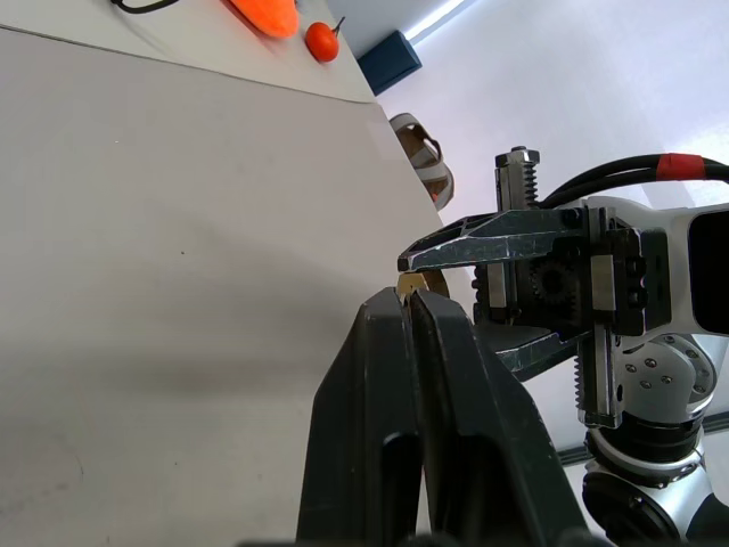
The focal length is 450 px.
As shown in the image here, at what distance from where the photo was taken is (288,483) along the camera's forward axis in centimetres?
22.6

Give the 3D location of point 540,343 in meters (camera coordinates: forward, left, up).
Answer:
(0.147, -0.058, -0.023)

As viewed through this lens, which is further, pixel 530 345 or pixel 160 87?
pixel 160 87

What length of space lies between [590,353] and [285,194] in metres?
0.26

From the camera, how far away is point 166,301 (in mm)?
212

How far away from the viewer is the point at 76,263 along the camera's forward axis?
183mm

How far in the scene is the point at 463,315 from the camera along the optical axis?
0.08 meters

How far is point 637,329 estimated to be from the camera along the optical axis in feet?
0.49

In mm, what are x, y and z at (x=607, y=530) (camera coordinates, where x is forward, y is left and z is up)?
(309, -169, -178)

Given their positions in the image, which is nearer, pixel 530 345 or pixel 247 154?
pixel 530 345

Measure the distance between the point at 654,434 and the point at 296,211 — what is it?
11.30 inches

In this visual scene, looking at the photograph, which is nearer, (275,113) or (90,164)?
(90,164)

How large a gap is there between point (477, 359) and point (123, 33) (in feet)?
0.98

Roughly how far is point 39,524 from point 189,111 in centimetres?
24.3

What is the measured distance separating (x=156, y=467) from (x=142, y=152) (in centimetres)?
16.3

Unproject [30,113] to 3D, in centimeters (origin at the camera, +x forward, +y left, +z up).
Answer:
(19.5, 14.6, 7.0)

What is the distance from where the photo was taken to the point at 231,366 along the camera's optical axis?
8.99 inches

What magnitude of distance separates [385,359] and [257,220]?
25.2 cm

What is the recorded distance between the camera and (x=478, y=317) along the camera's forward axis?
0.18m

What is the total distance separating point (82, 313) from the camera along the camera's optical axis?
0.18 m

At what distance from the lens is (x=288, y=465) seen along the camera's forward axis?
0.23 meters

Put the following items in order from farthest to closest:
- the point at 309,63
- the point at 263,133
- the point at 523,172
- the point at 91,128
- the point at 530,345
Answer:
the point at 309,63 → the point at 263,133 → the point at 91,128 → the point at 523,172 → the point at 530,345

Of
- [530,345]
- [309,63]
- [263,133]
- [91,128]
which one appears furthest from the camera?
[309,63]
